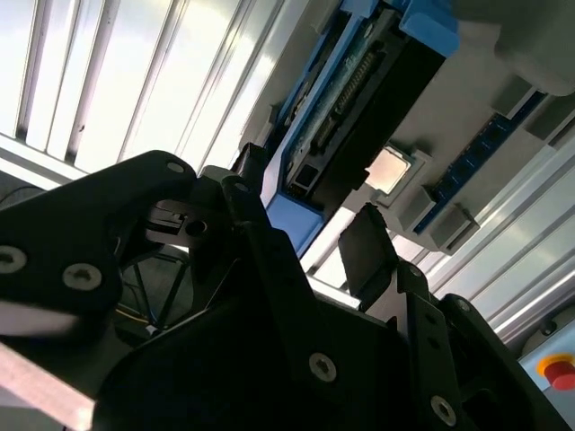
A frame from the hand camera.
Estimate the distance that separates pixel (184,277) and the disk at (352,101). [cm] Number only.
140
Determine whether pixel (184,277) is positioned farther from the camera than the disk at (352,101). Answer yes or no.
yes
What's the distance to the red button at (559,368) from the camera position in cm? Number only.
35
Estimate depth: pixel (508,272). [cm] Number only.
35
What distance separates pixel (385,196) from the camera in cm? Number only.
29
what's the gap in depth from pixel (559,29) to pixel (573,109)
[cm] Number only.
13
